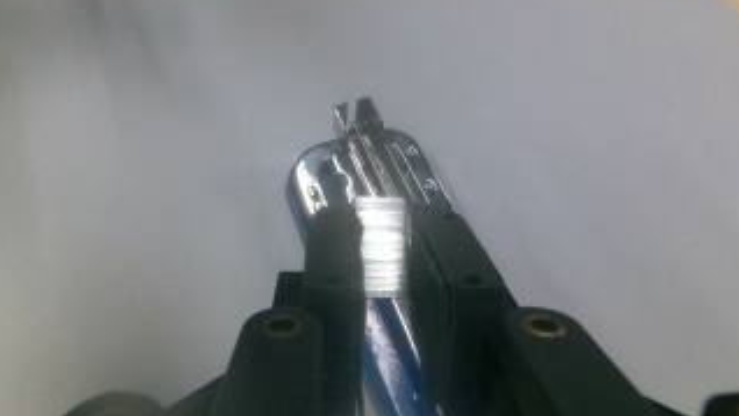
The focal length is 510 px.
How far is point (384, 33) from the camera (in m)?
0.27
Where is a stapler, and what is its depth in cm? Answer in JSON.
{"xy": [356, 175], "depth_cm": 18.6}
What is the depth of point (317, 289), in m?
0.08
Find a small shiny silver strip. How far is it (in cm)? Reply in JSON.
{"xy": [379, 249], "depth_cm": 9.6}
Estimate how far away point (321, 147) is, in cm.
20.5
